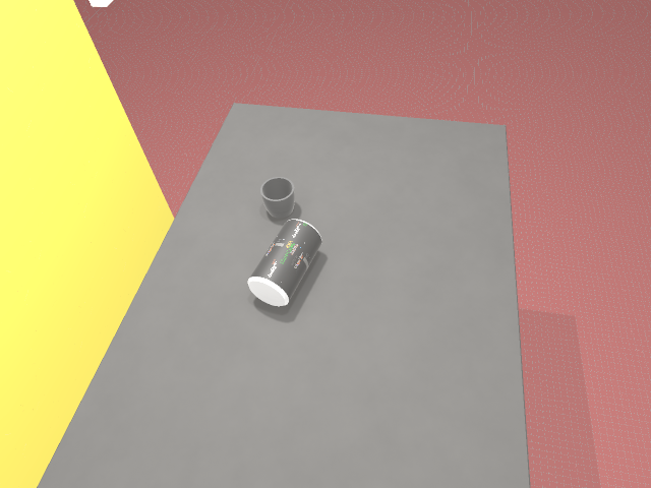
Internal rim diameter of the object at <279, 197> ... 5.0 cm
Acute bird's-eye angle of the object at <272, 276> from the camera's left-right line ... 66°
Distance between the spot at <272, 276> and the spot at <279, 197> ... 21.2 cm
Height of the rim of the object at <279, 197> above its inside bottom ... 4.6 cm
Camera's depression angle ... 52°
